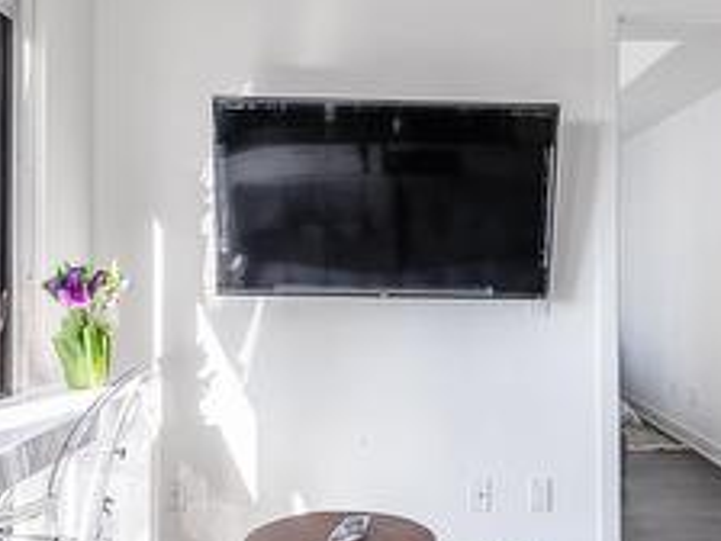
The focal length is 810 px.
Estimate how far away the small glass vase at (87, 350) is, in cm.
254.9
